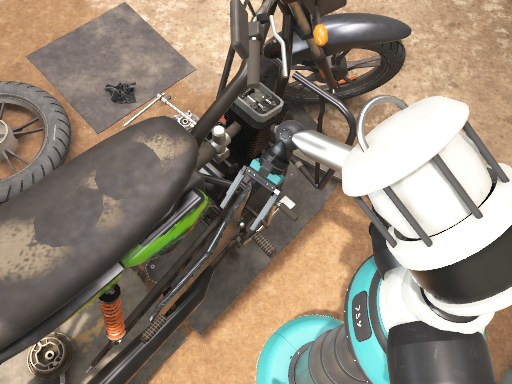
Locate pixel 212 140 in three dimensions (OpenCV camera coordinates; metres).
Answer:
(-0.130, -0.153, 1.420)

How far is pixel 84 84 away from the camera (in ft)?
7.323

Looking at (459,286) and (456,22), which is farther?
(456,22)

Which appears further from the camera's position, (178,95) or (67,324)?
(178,95)

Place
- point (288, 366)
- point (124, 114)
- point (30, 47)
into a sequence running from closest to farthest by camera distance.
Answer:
point (288, 366), point (124, 114), point (30, 47)

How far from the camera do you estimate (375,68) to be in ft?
6.719

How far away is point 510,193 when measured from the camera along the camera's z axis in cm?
40.7

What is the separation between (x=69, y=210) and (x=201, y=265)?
1.549ft

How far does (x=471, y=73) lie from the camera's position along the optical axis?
2415 millimetres

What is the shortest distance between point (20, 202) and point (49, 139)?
40.78 inches

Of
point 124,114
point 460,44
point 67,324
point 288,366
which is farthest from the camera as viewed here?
point 460,44

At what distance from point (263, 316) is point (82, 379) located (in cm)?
66.9

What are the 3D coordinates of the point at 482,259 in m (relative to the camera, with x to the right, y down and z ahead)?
(0.194, 0.058, 0.408)

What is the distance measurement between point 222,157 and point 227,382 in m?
0.804

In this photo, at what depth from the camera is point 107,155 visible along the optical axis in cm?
114.1

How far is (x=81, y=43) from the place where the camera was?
7.695 ft

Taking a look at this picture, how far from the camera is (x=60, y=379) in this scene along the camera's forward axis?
1.632 metres

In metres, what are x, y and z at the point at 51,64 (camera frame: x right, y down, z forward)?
(-0.975, -0.608, 2.274)

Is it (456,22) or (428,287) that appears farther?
(456,22)

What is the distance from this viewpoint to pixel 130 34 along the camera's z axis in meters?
2.392

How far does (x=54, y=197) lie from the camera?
1064mm

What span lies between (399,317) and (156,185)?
693mm

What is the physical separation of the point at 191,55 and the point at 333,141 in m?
1.523
